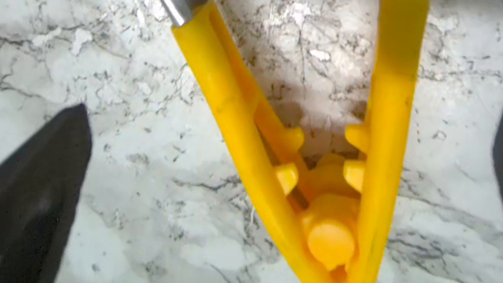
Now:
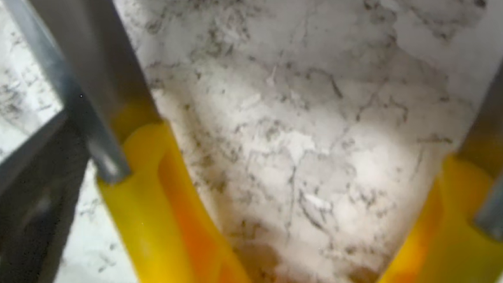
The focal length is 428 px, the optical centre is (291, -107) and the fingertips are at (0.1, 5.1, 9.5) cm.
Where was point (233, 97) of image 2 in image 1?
out of view
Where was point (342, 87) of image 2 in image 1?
out of view
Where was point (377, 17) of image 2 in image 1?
out of view
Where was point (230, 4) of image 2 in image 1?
out of view
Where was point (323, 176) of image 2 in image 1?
[320, 32]
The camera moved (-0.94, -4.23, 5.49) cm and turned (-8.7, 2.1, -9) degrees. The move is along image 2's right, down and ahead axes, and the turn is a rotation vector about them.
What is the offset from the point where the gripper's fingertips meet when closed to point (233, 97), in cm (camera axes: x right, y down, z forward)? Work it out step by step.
In image 1: out of view, so can't triangulate
Estimated depth ~ 10.7 cm
Right of the camera ~ -1.5 cm
Down from the camera ~ 4.8 cm
From the fingertips = (right, down, depth) - fingertips = (-1.5, 4.8, 10.7) - (0.1, 5.1, 9.5) = (-1.6, -0.3, 1.2) cm
Would closing now pinch that exact spot? maybe
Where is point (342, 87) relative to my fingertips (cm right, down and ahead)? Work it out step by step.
In image 1: out of view, so can't triangulate
Estimated depth ~ 10.1 cm
Right of the camera ~ 1.2 cm
Down from the camera ~ 4.3 cm
From the fingertips = (right, down, depth) - fingertips = (1.2, 4.3, 10.1) - (0.1, 5.1, 9.5) = (1.1, -0.8, 0.6) cm
Would closing now pinch that exact spot? maybe
